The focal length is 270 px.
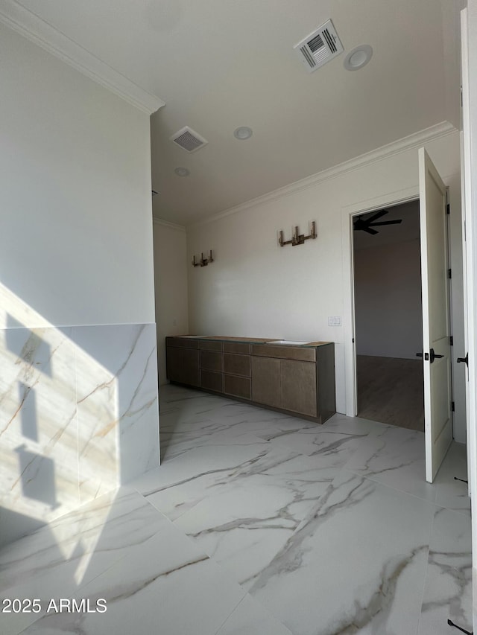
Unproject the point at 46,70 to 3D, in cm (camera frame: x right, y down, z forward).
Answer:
(-113, -146, 159)

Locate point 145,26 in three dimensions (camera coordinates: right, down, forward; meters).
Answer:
(-0.53, -1.66, 1.54)

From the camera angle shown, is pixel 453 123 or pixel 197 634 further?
pixel 453 123

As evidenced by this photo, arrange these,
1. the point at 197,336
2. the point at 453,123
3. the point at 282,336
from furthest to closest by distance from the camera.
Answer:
1. the point at 197,336
2. the point at 282,336
3. the point at 453,123

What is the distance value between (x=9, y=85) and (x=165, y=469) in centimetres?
257

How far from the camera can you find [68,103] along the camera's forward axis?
65.6 inches

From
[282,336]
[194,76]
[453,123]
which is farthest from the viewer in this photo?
[282,336]

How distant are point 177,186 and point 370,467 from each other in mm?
3604

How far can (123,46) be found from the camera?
65.1 inches

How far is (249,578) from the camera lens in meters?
1.19

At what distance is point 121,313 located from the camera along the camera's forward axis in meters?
1.89

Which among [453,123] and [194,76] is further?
[453,123]

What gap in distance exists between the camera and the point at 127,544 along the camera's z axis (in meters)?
1.38

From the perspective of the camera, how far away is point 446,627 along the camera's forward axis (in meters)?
0.99

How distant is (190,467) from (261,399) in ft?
4.61

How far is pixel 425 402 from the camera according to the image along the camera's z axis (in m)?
1.87

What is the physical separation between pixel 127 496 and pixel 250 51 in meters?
2.97

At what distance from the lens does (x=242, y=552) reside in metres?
1.32

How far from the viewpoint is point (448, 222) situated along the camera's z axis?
96.5 inches

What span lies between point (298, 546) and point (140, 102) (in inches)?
118

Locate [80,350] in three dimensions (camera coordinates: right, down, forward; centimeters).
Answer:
(-98, 21, 168)

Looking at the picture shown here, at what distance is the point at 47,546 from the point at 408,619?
1655 millimetres

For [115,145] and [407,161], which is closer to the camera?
[115,145]
